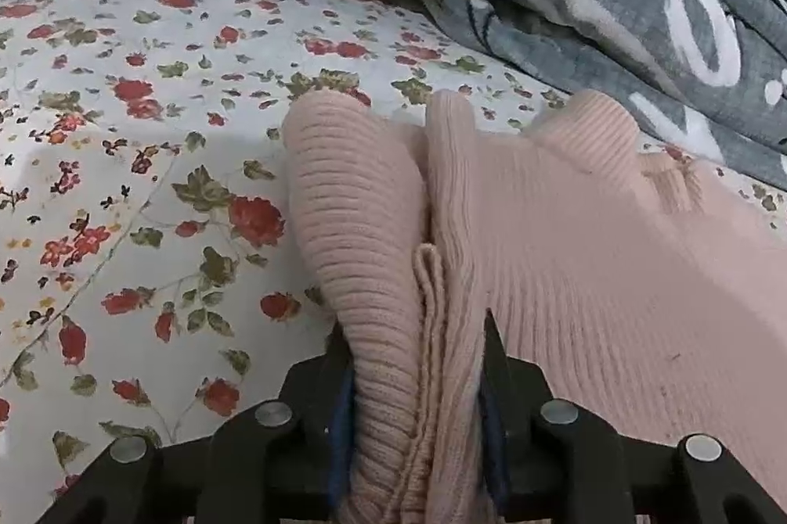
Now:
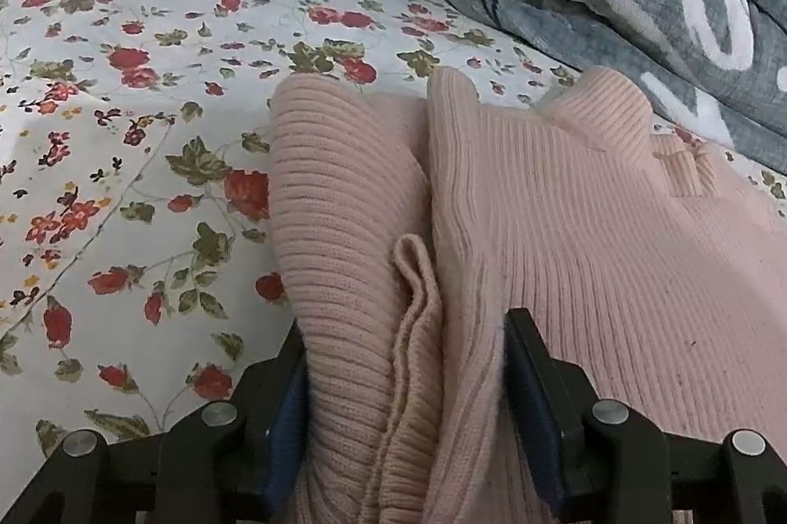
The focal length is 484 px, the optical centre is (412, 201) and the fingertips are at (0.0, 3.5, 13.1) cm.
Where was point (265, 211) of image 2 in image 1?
[267, 236]
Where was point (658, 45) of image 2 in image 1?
[647, 66]
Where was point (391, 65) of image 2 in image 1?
[385, 94]
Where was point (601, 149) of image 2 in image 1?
[589, 171]
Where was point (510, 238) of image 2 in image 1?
[499, 255]
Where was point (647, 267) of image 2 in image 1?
[632, 285]
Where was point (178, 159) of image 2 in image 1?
[183, 187]
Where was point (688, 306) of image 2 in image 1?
[674, 320]
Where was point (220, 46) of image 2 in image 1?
[220, 77]
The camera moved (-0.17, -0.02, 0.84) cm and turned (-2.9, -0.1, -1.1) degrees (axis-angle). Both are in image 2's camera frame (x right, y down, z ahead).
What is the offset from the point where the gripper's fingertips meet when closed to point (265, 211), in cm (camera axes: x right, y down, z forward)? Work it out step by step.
Match in image 1: (267, 236)
Lens distortion: small
Without the rotation = (267, 236) rotated by (2.9, 0.1, 1.1) degrees = (268, 209)
Parallax in x = 268 − 265 = 3 px, too small to triangulate
Depth ≈ 14.3 cm
Right of the camera ≈ -4.5 cm
Down from the camera ≈ 0.3 cm
Offset = (right, down, depth) − fingertips = (-4.5, 0.3, 14.3) − (0.0, 3.5, 13.1) = (-4.5, -3.2, 1.2) cm
Between the fingers? no
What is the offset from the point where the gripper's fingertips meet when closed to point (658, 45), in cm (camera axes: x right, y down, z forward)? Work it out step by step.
Match in image 1: (647, 66)
Lens distortion: too large to triangulate
Depth ≈ 28.1 cm
Right of the camera ≈ 16.5 cm
Down from the camera ≈ -10.4 cm
Offset = (right, down, depth) − fingertips = (16.5, -10.4, 28.1) − (0.0, 3.5, 13.1) = (16.5, -13.9, 15.0) cm
Between the fingers? no
